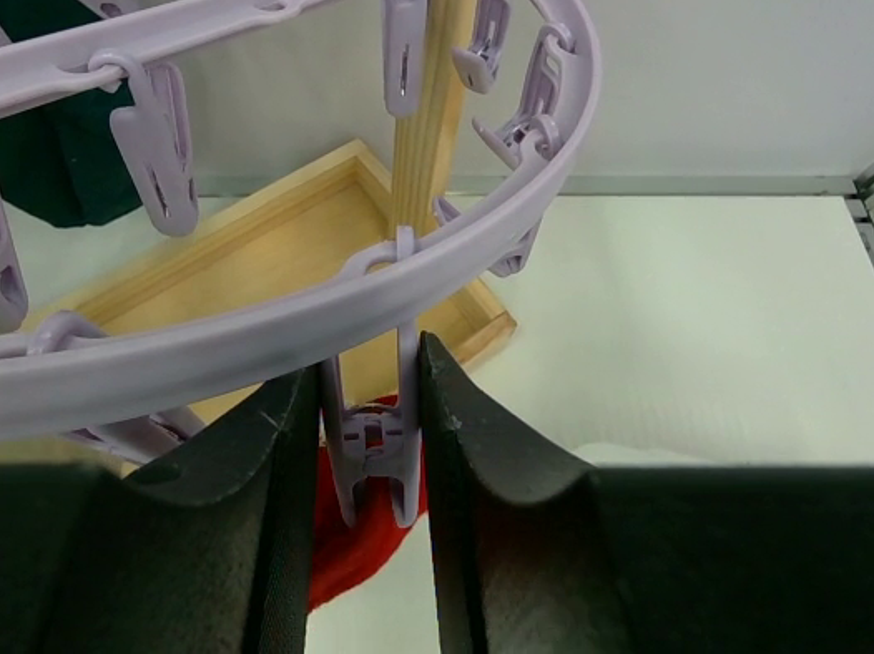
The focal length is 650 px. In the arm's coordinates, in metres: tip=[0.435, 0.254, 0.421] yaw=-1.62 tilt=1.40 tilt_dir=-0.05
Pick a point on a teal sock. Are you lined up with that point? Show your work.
Teal sock: pixel (55, 155)
Going straight down, the gripper lands at: (368, 348)
Error right in the image ≈ -0.215 m
Error up in the image ≈ 0.229 m
Image right, in the arm's axes = (cos(yaw), sin(yaw)) = (cos(-1.62), sin(-1.62)) = (-0.049, -0.999)
Image up, in the arm's axes = (-sin(yaw), cos(yaw)) = (0.999, -0.049)
Move = error right * image right + error up * image up = -0.215 * (-0.049, -0.999) + 0.229 * (0.999, -0.049) = (0.239, 0.204) m
New position = tip + move = (0.435, 0.254) + (0.239, 0.204) = (0.674, 0.458) m
Length of the move = sqrt(0.239^2 + 0.204^2) = 0.314 m
Lined up (within 0.02 m)? 0.314 >= 0.02, so no
